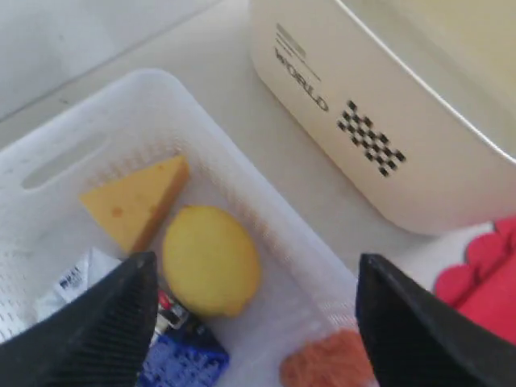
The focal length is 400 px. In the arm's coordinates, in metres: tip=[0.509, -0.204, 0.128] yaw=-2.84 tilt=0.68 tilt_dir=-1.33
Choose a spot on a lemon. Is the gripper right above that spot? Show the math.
Lemon: pixel (211, 259)
Where the gripper would land: (249, 292)
Error right in the picture: about -0.021 m
Error up in the picture: about 0.017 m
Picture right, in the arm's axes = (cos(yaw), sin(yaw)) = (cos(-2.84), sin(-2.84)) = (-0.955, -0.297)
Picture up, in the arm's axes = (-sin(yaw), cos(yaw)) = (0.297, -0.955)
Move = error right * picture right + error up * picture up = -0.021 * (-0.955, -0.297) + 0.017 * (0.297, -0.955) = (0.025, -0.010) m
Goal = tip + move = (0.509, -0.204) + (0.025, -0.010) = (0.534, -0.214) m
Length of the move = sqrt(0.025^2 + (-0.010)^2) = 0.027 m
Lined up (within 0.02 m)? 0.027 >= 0.02, so no
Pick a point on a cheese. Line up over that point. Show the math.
Cheese: pixel (132, 205)
Where the gripper would land: (249, 292)
Error right in the picture: about -0.071 m
Error up in the picture: about 0.050 m
Picture right, in the arm's axes = (cos(yaw), sin(yaw)) = (cos(-2.84), sin(-2.84)) = (-0.955, -0.297)
Picture up, in the arm's axes = (-sin(yaw), cos(yaw)) = (0.297, -0.955)
Move = error right * picture right + error up * picture up = -0.071 * (-0.955, -0.297) + 0.050 * (0.297, -0.955) = (0.083, -0.027) m
Goal = tip + move = (0.509, -0.204) + (0.083, -0.027) = (0.592, -0.231) m
Length of the move = sqrt(0.083^2 + (-0.027)^2) = 0.087 m
Lined up already (within 0.02 m)? 0.087 >= 0.02, so no
